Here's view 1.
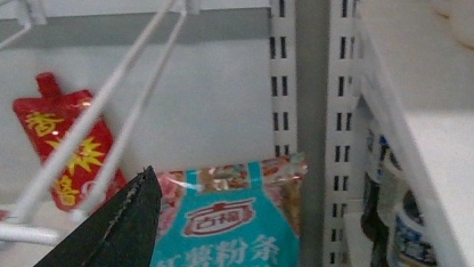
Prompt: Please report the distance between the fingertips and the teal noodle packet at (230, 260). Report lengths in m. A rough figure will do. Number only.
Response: 0.37

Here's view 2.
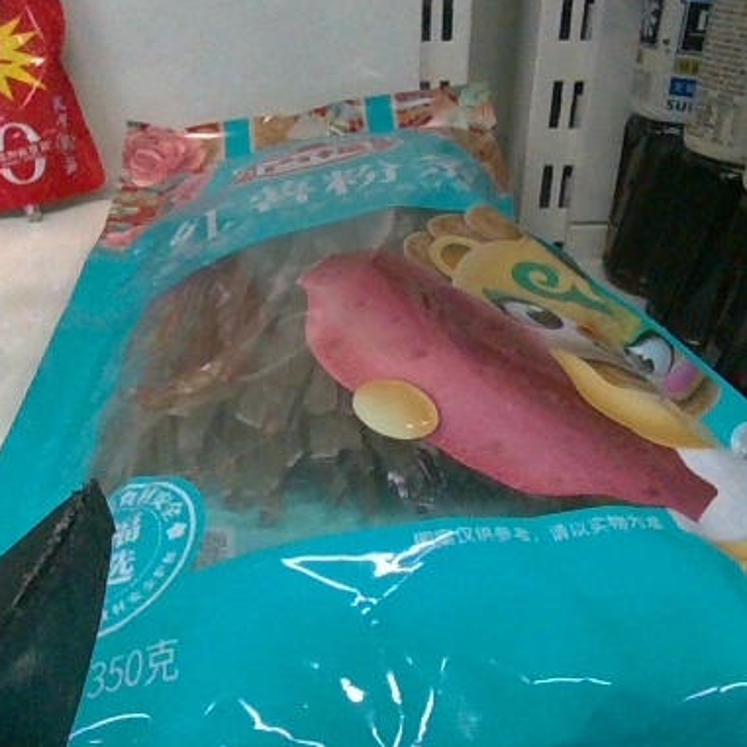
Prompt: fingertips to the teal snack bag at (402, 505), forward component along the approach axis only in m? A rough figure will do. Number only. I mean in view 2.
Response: 0.05

